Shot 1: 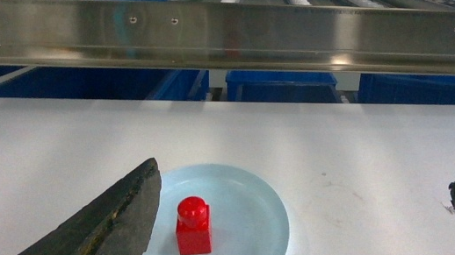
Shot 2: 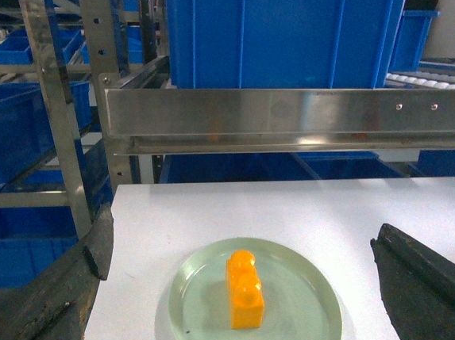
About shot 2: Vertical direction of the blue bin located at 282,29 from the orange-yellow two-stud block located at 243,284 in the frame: up
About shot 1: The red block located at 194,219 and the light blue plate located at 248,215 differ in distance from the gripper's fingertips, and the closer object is the red block.
